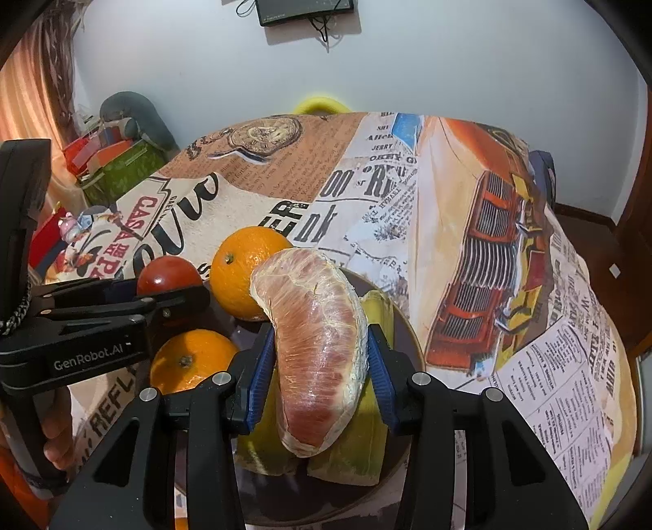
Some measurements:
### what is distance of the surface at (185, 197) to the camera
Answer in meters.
0.281 m, roughly.

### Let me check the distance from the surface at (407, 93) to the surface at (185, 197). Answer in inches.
Straight line: 41.4 in.

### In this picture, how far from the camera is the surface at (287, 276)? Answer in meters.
It's roughly 0.122 m from the lens.

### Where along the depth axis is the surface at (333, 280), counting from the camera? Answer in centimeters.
Depth: 11.3 cm.

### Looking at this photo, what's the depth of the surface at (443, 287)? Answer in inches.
Roughly 7.2 in.

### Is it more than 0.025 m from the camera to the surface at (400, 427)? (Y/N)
Y

